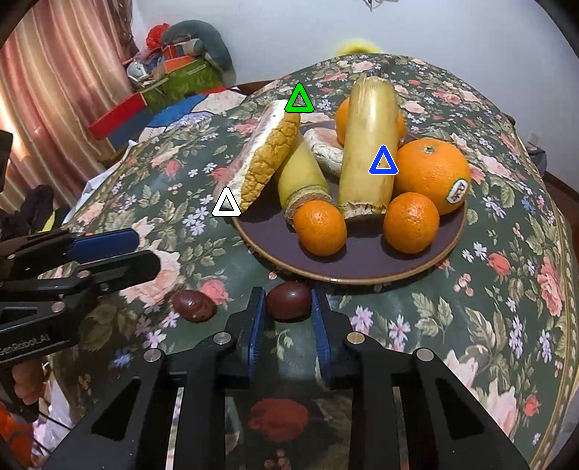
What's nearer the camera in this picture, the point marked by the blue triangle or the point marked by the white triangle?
point marked by the blue triangle
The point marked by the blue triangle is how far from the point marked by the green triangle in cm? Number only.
27.8
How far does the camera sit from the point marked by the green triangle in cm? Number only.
33.4
